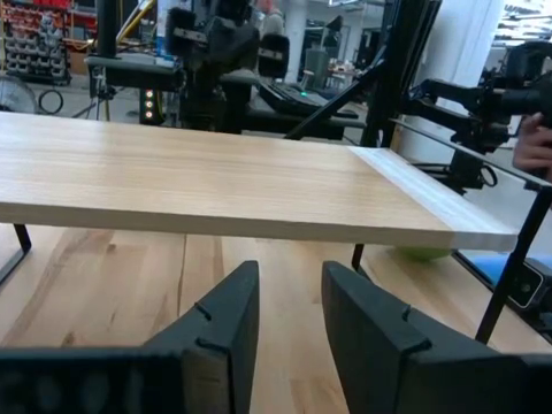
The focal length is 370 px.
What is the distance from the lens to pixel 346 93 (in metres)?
0.760

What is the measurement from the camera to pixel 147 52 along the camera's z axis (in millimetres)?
976

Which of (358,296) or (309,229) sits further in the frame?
(309,229)

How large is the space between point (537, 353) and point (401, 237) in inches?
11.17

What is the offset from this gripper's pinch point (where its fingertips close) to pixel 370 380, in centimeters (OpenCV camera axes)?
(1.4, 1.3, -3.8)

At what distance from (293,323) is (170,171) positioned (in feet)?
0.622

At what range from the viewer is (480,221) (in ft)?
0.842

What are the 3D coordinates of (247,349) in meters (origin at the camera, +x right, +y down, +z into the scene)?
(-0.006, 0.030, 0.078)

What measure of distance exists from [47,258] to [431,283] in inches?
17.40

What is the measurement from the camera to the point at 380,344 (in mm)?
67

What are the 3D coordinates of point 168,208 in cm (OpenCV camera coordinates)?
(-5.9, 0.1, 20.3)

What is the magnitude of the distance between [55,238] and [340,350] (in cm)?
41.6

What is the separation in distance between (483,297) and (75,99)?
101.32 inches

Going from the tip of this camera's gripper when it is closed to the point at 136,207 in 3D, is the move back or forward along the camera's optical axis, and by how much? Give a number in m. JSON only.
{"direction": "forward", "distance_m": 0.088}

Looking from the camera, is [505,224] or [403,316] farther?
[505,224]

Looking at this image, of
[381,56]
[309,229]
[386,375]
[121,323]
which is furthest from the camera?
[381,56]

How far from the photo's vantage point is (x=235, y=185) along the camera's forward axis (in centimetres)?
24.8

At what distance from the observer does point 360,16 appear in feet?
8.766

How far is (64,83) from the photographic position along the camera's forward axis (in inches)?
97.18

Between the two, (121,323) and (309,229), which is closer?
(309,229)

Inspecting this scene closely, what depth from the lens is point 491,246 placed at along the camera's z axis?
243 mm

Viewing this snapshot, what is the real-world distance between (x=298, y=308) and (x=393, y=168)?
164mm

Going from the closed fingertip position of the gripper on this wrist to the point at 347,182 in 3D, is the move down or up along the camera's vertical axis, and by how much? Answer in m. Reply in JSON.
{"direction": "up", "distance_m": 0.039}

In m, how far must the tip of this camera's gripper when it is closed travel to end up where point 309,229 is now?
0.107

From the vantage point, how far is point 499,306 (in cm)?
26.4

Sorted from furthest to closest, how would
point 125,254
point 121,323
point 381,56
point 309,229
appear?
point 381,56, point 125,254, point 121,323, point 309,229

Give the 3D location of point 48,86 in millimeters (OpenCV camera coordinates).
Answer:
(-1528, -809, 2416)
